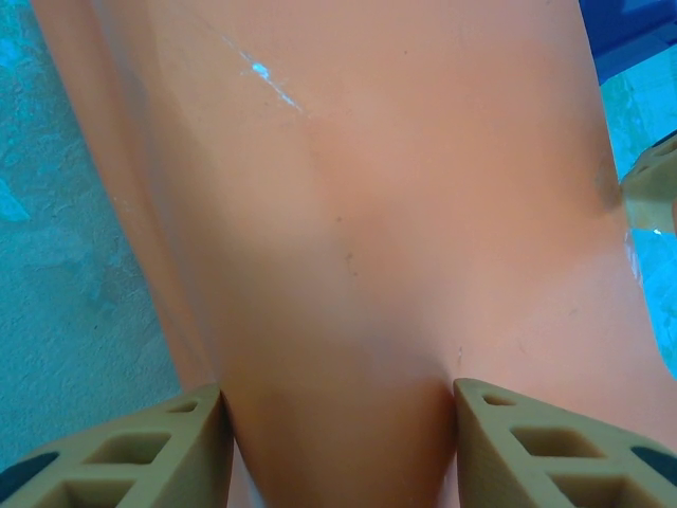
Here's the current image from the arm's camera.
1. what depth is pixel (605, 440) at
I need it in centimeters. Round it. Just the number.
6
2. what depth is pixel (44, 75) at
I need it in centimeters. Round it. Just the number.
11
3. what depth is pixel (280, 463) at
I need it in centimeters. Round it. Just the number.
8
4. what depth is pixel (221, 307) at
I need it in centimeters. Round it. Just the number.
8
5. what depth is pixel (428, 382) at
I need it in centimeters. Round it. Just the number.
10
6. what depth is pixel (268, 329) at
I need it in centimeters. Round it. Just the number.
8
